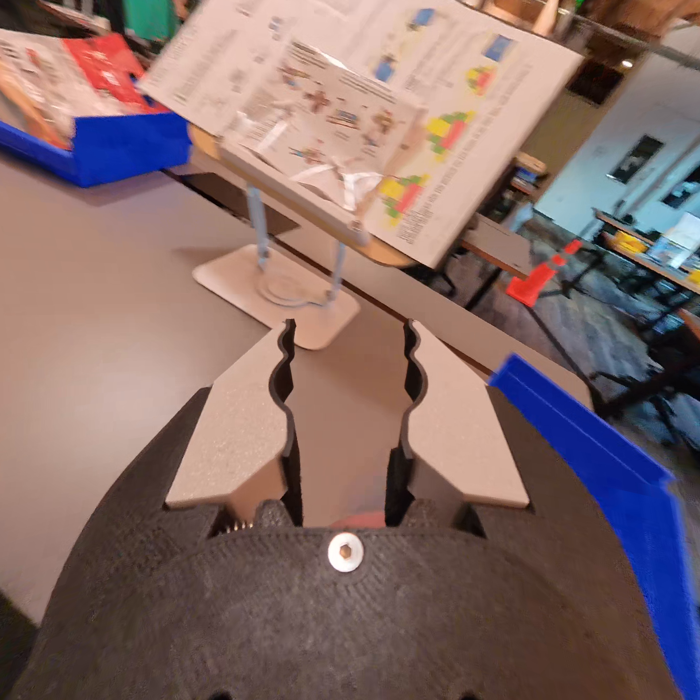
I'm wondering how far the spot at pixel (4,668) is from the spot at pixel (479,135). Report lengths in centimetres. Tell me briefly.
Straight line: 54 centimetres.
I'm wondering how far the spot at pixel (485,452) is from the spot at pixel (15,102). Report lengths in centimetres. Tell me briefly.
Straight line: 76 centimetres.
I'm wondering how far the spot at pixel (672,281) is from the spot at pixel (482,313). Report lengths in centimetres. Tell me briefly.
Straight line: 240 centimetres.
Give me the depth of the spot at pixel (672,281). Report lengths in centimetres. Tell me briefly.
About 315 centimetres.
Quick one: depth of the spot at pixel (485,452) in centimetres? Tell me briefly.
7 centimetres or so.
